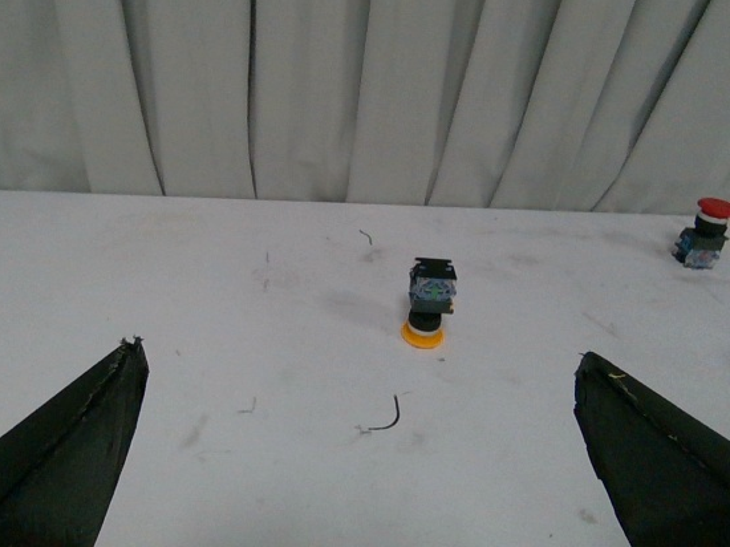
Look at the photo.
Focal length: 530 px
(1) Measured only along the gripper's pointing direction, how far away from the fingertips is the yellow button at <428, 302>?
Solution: 287 mm
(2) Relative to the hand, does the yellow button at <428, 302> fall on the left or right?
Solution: Right
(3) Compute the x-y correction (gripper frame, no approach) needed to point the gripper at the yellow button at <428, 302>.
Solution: 97 mm right, 206 mm down
